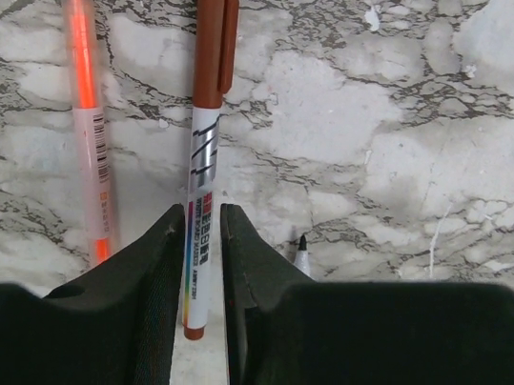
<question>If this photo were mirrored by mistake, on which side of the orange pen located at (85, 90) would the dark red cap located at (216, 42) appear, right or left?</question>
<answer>Left.</answer>
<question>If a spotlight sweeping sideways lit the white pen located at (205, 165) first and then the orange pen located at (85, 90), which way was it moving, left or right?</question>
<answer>Left.</answer>
